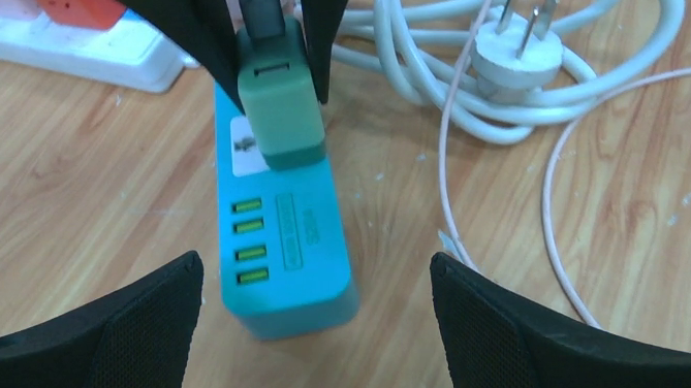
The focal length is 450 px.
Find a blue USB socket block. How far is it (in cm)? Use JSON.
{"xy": [289, 293], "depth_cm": 16.0}
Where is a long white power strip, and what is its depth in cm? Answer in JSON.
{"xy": [125, 56], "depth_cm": 26.6}
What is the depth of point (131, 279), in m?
0.223
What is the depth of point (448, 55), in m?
0.234
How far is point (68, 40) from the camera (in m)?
0.293
